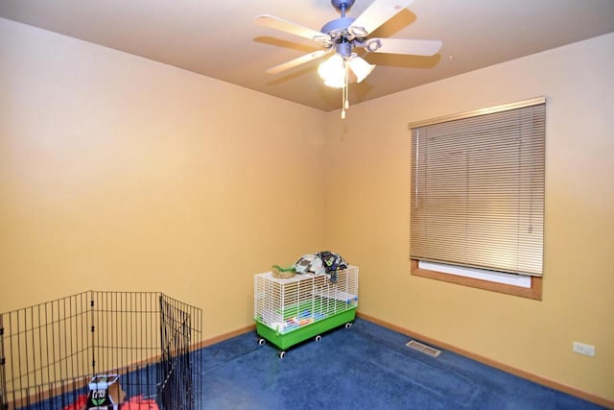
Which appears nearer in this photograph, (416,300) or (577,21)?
(577,21)

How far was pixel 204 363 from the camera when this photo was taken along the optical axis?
2781mm

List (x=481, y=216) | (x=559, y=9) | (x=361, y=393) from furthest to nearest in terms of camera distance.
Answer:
(x=481, y=216)
(x=361, y=393)
(x=559, y=9)

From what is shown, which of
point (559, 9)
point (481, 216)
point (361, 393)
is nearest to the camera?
point (559, 9)

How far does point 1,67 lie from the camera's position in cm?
210

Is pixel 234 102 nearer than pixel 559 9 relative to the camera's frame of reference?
No

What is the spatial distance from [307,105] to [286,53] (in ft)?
4.53

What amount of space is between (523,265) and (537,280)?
149mm

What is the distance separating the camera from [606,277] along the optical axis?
2266 mm

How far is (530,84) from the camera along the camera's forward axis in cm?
257

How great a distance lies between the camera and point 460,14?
6.51 feet

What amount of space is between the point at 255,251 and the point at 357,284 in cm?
124

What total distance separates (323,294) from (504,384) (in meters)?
1.68

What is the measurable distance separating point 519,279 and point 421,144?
4.93ft

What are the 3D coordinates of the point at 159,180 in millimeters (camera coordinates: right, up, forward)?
(-1291, 210, 2795)

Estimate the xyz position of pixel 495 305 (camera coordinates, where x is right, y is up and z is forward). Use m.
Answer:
(1.64, -0.88, 2.78)

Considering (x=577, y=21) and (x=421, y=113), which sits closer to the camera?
(x=577, y=21)

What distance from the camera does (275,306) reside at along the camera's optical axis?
3.09 m

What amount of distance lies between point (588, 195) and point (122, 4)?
11.1 ft

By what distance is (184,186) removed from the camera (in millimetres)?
2943

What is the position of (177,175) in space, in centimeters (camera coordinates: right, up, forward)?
(-118, 27, 289)

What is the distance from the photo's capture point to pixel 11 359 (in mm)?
2129

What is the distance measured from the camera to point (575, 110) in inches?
93.7
